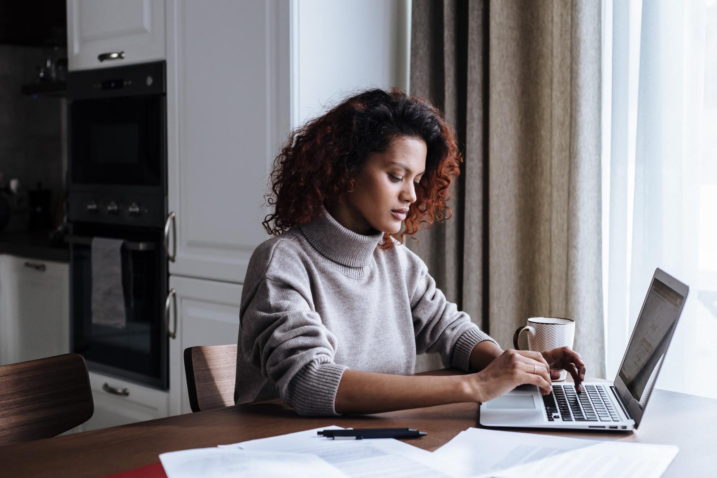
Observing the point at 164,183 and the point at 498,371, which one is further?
the point at 164,183

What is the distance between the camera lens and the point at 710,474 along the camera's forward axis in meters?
0.90

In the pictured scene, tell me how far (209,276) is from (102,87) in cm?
86

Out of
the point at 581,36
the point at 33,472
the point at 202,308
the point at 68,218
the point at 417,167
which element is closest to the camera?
the point at 33,472

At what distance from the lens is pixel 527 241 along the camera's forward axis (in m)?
2.17

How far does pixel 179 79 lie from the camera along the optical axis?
2.37 m

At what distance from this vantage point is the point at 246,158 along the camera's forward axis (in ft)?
7.18

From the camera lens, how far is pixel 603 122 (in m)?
2.02

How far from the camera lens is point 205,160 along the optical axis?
2307mm

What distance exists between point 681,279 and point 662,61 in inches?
22.2

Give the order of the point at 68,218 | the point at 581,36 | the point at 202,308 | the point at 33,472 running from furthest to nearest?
the point at 68,218, the point at 202,308, the point at 581,36, the point at 33,472

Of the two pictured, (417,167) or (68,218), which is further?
(68,218)

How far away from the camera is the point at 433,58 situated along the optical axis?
234cm

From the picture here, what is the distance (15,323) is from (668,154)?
9.04 feet

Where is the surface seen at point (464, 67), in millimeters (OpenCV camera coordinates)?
(339, -549, 2316)

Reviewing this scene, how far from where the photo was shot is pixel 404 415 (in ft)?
3.64

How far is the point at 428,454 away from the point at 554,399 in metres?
0.33

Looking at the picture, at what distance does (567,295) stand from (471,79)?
0.71 m

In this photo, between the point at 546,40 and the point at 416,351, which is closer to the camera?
the point at 416,351

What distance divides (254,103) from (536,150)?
33.3 inches

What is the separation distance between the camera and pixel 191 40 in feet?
7.59

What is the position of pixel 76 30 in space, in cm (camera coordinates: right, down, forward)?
(-106, -79, 273)

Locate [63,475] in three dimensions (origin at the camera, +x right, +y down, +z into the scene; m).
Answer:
(-0.35, 0.28, 0.87)
